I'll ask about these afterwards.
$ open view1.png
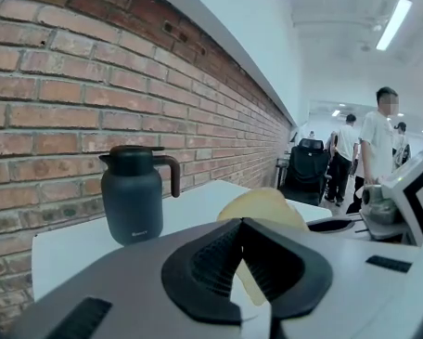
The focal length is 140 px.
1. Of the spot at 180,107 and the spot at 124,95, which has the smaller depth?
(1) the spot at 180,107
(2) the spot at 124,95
2
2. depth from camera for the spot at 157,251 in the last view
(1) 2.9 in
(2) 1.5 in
1
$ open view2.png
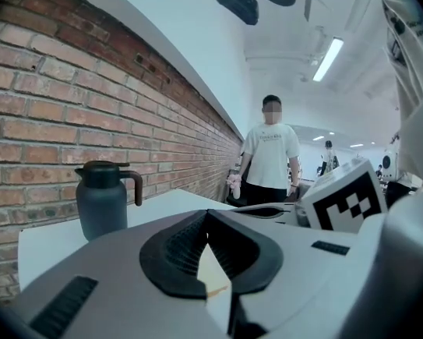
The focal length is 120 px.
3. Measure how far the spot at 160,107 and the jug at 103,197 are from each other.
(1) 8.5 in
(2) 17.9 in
2
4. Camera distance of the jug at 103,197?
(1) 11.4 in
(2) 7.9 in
2
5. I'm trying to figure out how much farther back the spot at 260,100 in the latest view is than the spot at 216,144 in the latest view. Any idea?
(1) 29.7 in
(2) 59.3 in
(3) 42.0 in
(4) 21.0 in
2
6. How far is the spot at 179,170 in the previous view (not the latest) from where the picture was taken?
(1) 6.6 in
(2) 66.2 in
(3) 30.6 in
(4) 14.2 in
4
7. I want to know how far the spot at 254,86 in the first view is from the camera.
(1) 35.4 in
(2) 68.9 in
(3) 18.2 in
1
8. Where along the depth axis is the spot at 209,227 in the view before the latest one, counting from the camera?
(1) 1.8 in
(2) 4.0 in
2
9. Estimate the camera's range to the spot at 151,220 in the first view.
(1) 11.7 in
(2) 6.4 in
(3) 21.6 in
1
